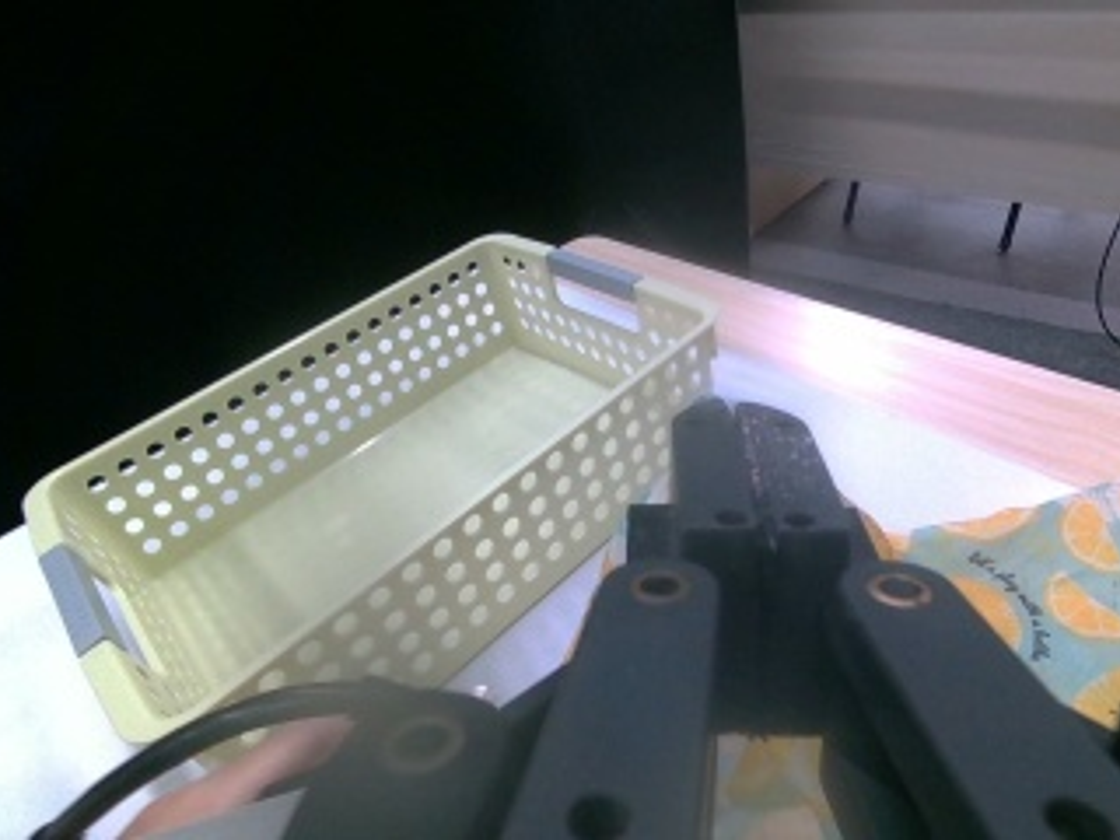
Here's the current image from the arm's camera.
width of the basket at column 358, row 488: 287 mm
range to the basket at column 358, row 488: 452 mm
